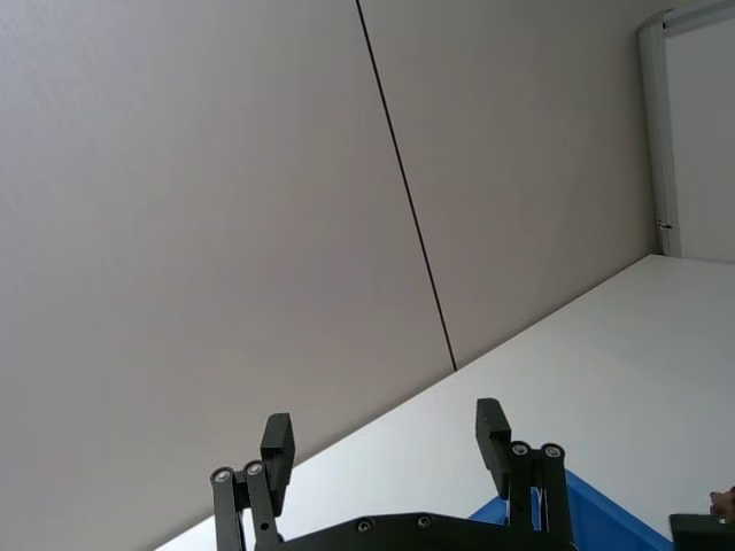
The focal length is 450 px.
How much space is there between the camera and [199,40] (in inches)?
16.13

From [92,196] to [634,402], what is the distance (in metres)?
0.55

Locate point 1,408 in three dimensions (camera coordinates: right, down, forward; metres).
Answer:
(-0.311, 0.118, 0.379)

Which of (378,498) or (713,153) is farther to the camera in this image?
(713,153)

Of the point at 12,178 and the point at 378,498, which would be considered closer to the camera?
the point at 12,178

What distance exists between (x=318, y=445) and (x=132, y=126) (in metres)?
0.39

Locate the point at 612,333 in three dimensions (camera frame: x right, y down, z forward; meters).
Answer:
(0.312, 0.083, 0.576)

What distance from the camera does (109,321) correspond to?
0.41 metres

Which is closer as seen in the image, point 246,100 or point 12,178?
point 12,178

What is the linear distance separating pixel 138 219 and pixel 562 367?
19.22 inches

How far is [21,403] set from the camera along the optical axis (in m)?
0.39

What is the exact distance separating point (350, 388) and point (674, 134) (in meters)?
0.58

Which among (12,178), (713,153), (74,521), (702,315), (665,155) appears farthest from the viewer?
(665,155)

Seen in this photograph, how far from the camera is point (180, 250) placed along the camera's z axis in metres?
0.43

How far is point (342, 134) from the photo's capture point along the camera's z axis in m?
0.48

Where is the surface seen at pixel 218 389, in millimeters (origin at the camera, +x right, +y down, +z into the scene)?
(-155, 124, 463)

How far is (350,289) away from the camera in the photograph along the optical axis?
20.31 inches

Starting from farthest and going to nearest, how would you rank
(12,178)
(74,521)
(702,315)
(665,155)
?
(665,155)
(702,315)
(74,521)
(12,178)

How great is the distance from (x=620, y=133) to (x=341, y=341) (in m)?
0.53

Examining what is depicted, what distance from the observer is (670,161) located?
2.155ft

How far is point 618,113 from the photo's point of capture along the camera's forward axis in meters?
0.67

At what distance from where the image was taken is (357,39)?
47.7cm

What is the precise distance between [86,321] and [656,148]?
76.8 cm
